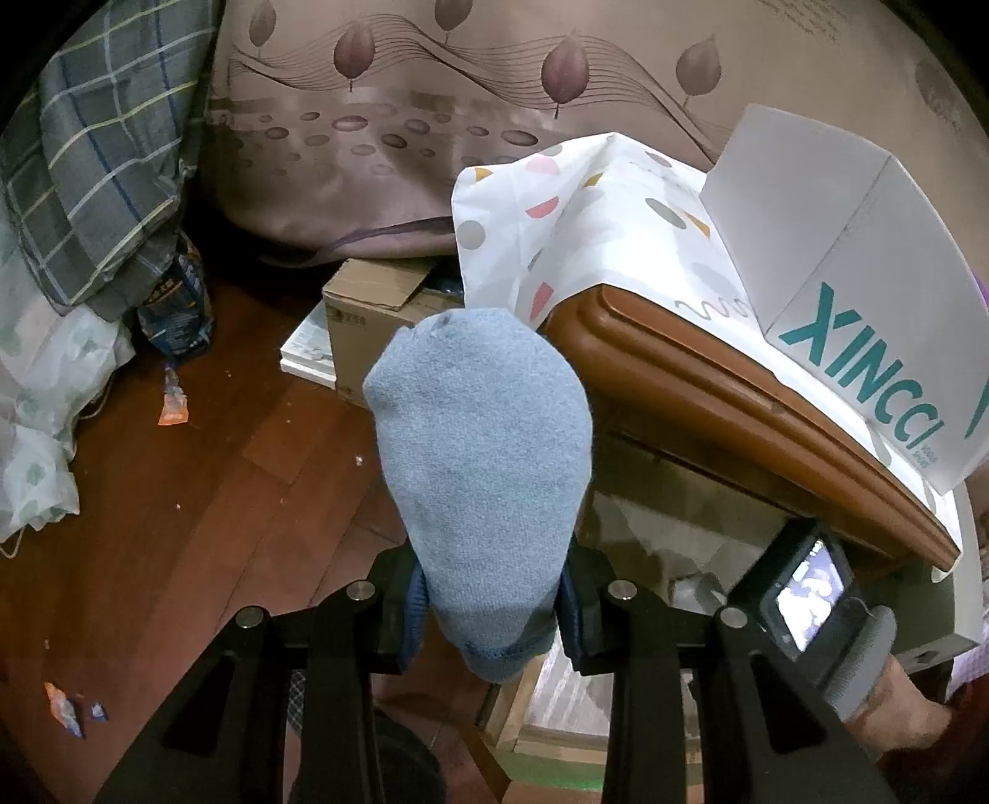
Planning a pinch grasp on the light blue knitted garment: how wide is it? No need to be exact.
around 5 cm
Need to know the nearer one: the spotted cloth or the cardboard box.
the spotted cloth
